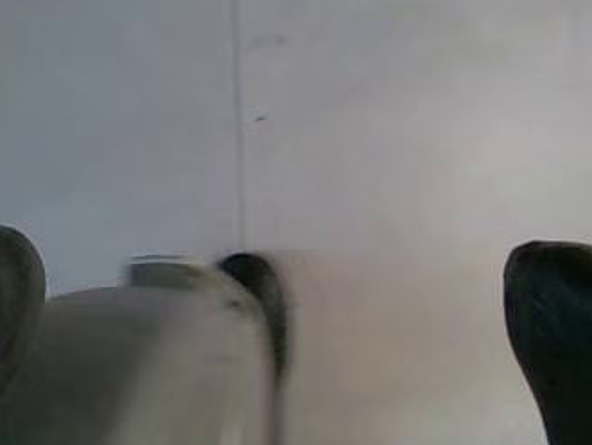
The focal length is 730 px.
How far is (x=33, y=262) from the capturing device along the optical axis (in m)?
0.10

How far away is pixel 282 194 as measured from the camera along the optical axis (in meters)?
0.62

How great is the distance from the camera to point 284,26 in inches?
24.28

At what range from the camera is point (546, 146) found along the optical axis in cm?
61.5

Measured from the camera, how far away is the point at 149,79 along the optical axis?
62.6 cm

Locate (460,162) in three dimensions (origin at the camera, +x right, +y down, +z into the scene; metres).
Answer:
(0.134, -0.050, 0.616)

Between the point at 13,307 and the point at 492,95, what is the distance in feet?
1.88

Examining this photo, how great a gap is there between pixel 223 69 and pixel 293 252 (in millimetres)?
168

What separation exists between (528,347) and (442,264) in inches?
20.75

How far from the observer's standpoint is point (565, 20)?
612 mm

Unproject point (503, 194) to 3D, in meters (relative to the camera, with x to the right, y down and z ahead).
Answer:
(0.168, -0.023, 0.616)

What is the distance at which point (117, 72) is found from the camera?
628 millimetres

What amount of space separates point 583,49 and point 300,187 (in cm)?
25.4

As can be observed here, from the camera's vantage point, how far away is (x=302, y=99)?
2.032 feet

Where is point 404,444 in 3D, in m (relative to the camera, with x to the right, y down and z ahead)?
(0.090, 0.187, 0.629)

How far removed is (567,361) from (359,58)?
550 millimetres

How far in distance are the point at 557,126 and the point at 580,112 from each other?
22 mm

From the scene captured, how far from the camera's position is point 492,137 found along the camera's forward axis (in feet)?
2.02
